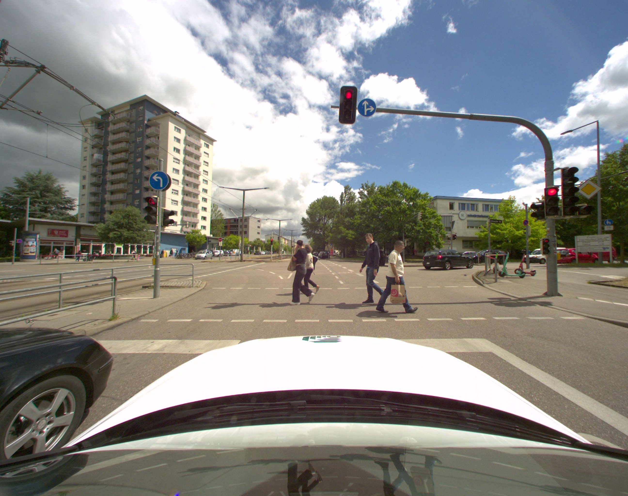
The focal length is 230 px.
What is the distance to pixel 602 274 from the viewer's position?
12.2m

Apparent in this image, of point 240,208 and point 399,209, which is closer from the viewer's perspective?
point 240,208

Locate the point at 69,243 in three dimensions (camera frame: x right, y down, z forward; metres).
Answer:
(-43.70, -0.55, 41.31)

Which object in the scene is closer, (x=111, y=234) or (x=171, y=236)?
(x=111, y=234)

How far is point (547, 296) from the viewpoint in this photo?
672 centimetres

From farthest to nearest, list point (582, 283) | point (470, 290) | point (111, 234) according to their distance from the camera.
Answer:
point (111, 234)
point (582, 283)
point (470, 290)

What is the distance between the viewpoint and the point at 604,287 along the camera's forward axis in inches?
367

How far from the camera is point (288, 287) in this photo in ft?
30.8

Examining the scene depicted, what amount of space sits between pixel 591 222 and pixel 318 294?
24101mm

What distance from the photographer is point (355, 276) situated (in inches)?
514

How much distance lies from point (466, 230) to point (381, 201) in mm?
17248

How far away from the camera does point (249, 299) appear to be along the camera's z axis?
7154mm

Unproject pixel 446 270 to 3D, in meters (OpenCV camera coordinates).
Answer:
(8.44, 1.56, 15.50)

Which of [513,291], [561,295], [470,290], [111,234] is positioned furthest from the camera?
[111,234]

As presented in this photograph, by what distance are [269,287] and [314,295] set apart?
3.23 metres

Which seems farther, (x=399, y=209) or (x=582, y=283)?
(x=399, y=209)

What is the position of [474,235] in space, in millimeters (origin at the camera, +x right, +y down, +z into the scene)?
(26746, -1861, 40237)

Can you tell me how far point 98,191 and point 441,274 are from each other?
294 ft

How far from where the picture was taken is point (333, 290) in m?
8.44

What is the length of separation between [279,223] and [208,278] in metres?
49.4

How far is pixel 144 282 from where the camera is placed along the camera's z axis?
36.4ft

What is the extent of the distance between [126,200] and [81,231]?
79.6 feet

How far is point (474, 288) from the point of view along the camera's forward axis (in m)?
8.45
